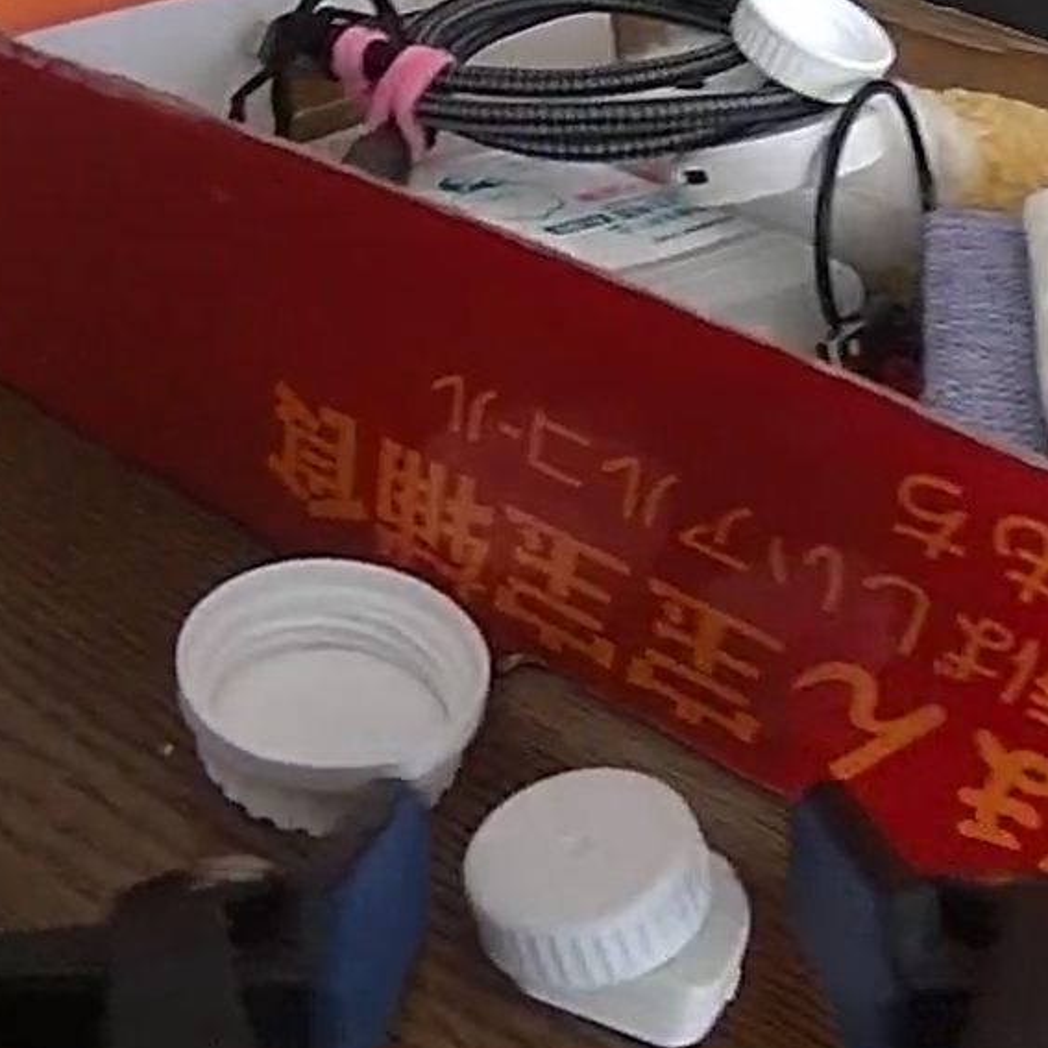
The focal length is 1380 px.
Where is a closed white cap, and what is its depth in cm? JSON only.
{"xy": [601, 902], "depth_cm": 15.5}
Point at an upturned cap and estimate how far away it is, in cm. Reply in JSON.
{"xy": [333, 681], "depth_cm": 17.9}
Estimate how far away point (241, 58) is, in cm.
27.3
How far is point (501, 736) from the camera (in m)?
0.19
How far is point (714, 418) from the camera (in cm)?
16.1
